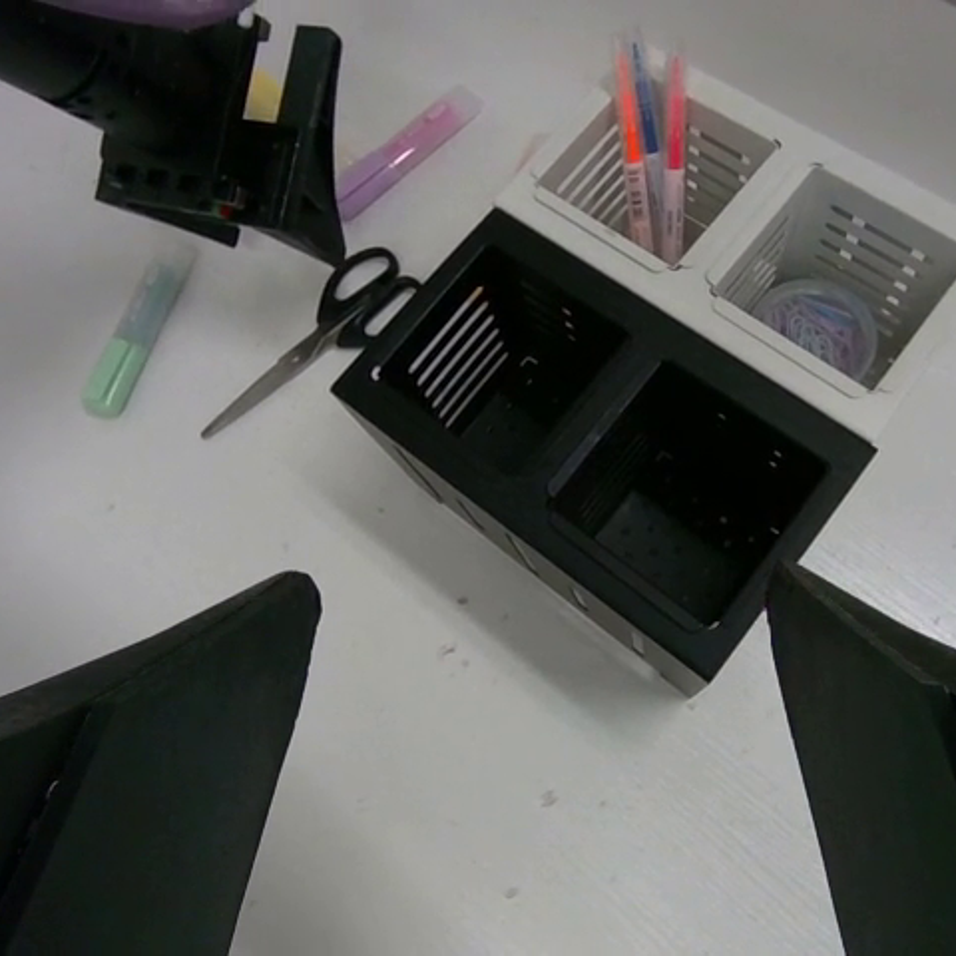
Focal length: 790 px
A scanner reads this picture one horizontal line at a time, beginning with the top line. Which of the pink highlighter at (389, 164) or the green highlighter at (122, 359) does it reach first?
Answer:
the pink highlighter
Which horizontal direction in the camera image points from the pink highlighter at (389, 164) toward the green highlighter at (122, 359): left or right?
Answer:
left
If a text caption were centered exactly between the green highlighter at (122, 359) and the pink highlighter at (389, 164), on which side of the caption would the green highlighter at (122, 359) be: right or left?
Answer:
left
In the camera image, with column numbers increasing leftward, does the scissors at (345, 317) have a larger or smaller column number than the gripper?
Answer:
larger
